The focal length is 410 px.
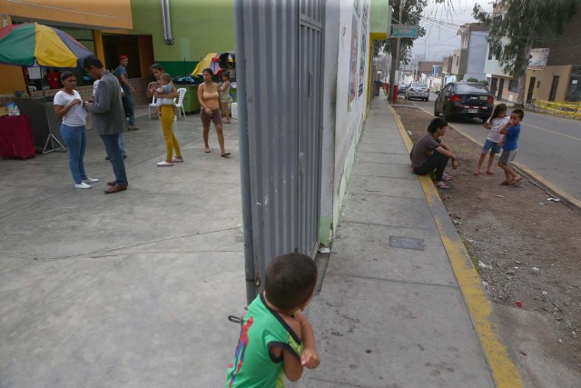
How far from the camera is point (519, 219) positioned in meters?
5.61

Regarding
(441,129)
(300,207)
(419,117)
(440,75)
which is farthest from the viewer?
(440,75)

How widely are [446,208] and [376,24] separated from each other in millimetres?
8088

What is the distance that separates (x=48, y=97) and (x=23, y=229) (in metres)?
4.97

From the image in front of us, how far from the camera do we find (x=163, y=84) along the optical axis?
7211mm

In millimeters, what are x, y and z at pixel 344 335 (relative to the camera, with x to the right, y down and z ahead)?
(388, 1016, 2965)

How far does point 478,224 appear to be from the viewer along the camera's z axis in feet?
17.7

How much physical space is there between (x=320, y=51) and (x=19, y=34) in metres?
6.03

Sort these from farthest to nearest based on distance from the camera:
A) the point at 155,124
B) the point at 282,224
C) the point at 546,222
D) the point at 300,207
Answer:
the point at 155,124 > the point at 546,222 > the point at 300,207 > the point at 282,224

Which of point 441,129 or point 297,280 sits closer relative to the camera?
point 297,280

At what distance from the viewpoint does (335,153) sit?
403 centimetres

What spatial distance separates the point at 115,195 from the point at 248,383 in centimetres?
465

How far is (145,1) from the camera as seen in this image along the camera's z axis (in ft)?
50.0

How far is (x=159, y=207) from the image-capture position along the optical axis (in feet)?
17.2

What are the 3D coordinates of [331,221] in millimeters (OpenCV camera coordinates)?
(428, 282, 4285)

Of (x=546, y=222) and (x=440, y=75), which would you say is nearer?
(x=546, y=222)

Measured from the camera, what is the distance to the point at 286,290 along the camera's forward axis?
4.94 ft

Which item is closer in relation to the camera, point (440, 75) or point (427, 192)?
point (427, 192)

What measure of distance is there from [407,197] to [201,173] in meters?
3.30

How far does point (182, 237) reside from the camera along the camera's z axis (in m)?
4.38

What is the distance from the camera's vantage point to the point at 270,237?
2385 mm

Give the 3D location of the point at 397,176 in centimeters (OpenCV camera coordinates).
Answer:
(187, -30, 723)

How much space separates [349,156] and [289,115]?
4.24 meters
